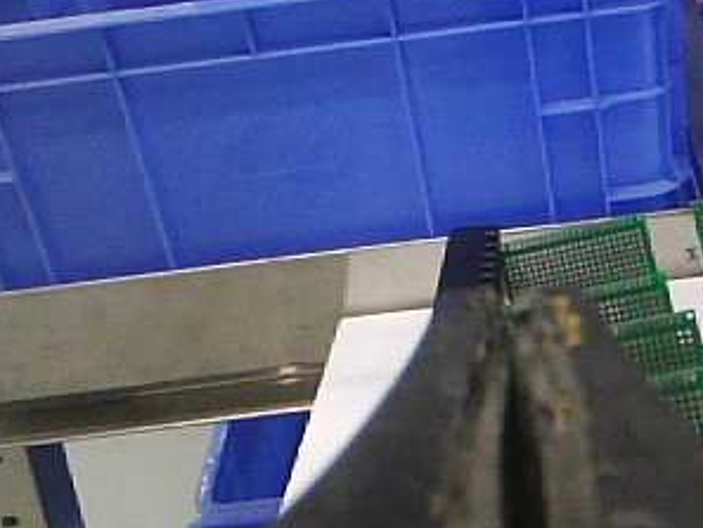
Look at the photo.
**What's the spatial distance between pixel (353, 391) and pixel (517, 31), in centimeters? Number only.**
18.5

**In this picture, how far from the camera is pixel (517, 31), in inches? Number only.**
21.3

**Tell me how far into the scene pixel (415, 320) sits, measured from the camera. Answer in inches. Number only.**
23.9

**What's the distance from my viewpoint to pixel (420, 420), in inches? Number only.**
3.7

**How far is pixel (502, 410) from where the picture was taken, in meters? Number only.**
0.106

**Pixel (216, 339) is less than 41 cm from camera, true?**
No

